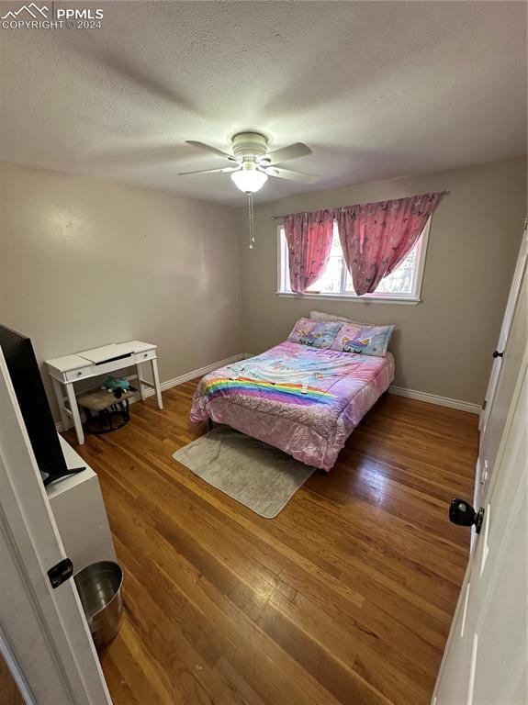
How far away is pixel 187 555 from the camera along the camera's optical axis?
1.62 meters

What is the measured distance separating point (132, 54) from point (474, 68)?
59.4 inches

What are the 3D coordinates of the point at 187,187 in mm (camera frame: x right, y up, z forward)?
(-836, 1807, 3131)

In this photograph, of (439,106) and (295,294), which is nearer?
(439,106)

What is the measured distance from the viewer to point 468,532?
1721mm

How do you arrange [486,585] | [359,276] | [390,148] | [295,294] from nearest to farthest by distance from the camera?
[486,585], [390,148], [359,276], [295,294]

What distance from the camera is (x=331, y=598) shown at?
141cm

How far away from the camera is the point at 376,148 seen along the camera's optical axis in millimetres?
2162

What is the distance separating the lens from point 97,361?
267cm

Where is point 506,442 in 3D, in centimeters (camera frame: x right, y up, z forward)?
(66, -24, 78)

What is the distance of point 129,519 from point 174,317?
2432mm

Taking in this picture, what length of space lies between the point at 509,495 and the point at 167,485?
6.89 ft

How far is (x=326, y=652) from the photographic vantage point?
1.22 m

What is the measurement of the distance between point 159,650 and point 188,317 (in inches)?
128

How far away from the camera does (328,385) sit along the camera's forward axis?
8.13ft

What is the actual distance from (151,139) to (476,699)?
9.04ft

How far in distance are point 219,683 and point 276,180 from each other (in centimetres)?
356

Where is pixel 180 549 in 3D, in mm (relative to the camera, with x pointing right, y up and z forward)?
(-486, -1146, 1662)

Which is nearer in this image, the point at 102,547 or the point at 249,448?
the point at 102,547

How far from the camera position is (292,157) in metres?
1.76

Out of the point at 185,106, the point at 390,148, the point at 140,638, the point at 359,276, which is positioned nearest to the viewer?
the point at 140,638

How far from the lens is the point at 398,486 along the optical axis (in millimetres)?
2068

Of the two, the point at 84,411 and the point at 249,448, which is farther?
the point at 84,411
